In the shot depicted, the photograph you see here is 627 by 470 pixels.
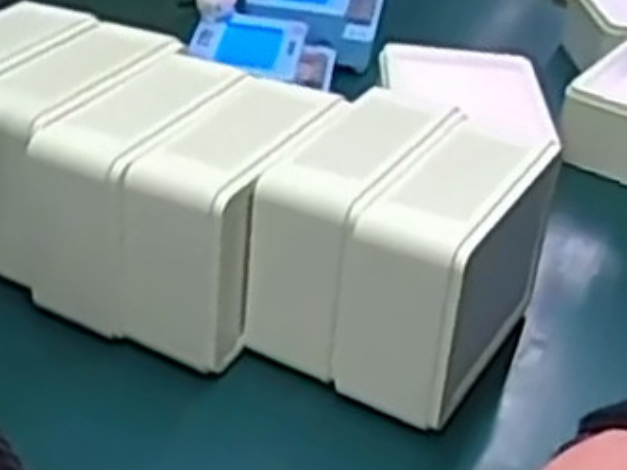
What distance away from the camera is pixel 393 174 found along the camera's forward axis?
0.570 metres

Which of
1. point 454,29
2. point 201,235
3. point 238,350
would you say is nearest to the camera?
point 201,235

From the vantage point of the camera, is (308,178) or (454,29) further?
(454,29)

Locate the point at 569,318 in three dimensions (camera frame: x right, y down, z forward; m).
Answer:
(0.152, 0.050, 0.743)

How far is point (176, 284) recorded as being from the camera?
576mm

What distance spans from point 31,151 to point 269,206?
0.119 m

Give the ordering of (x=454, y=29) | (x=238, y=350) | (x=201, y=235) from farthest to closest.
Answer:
(x=454, y=29), (x=238, y=350), (x=201, y=235)

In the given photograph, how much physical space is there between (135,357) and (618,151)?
0.359 meters

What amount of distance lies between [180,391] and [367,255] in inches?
4.78

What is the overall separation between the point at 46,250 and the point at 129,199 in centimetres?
6.9

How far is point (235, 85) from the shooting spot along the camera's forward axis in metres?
0.634

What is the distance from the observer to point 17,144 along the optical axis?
23.32 inches

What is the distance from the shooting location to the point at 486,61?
819mm

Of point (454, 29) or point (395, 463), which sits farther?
point (454, 29)

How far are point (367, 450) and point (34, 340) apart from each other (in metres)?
0.173

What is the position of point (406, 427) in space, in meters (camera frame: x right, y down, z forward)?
(0.044, 0.091, 0.580)

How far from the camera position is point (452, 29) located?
1.154 metres

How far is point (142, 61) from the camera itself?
2.132 feet

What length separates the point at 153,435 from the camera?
0.585 m

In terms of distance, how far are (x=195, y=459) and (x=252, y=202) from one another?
0.126 metres

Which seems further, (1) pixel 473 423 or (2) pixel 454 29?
(2) pixel 454 29

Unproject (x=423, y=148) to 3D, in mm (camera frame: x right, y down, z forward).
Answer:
(52, -41, 587)

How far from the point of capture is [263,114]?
2.012 feet
